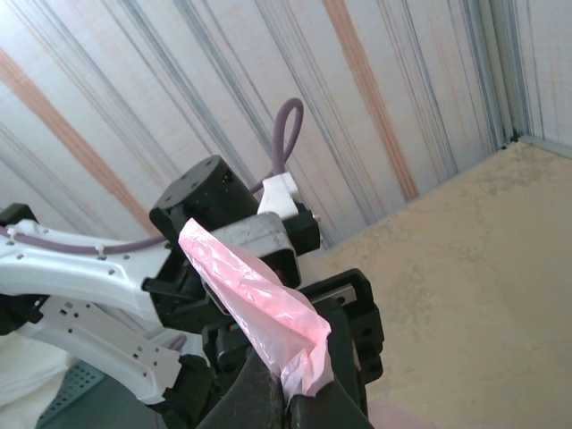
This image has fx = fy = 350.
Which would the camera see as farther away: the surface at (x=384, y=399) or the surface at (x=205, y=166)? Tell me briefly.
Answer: That would be the surface at (x=384, y=399).
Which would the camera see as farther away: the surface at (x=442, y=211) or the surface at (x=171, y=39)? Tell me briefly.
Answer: That would be the surface at (x=442, y=211).
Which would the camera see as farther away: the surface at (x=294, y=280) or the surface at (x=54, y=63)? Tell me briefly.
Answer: That would be the surface at (x=54, y=63).
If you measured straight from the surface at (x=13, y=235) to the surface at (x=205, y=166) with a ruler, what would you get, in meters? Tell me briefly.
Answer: Straight line: 0.229 meters.
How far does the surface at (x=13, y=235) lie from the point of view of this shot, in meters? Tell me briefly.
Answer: It's 0.337 meters away.
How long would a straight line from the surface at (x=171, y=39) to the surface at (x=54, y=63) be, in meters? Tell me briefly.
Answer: roughly 0.193 meters
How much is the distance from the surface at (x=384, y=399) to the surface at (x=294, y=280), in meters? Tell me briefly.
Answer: The distance is about 0.397 meters.
